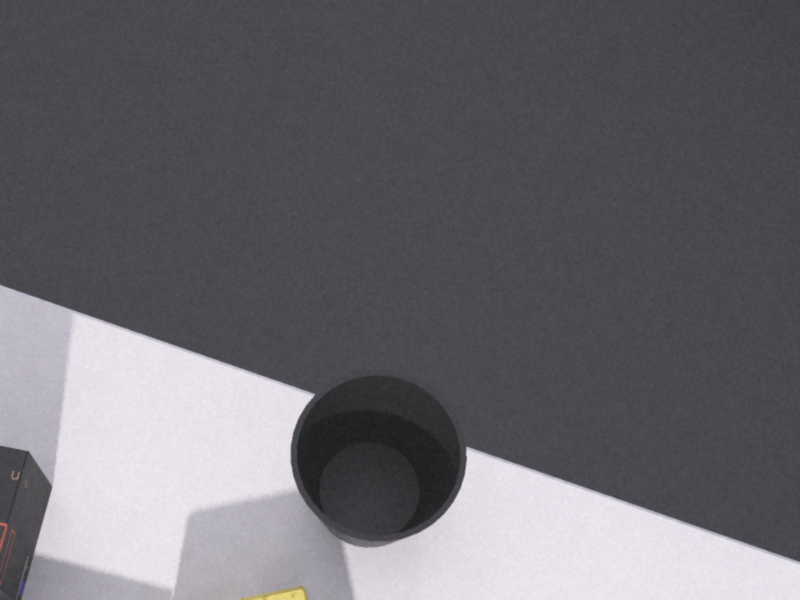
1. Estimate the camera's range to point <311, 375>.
147.4 cm
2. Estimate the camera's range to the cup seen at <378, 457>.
73.0 cm
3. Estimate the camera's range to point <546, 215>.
156.2 cm
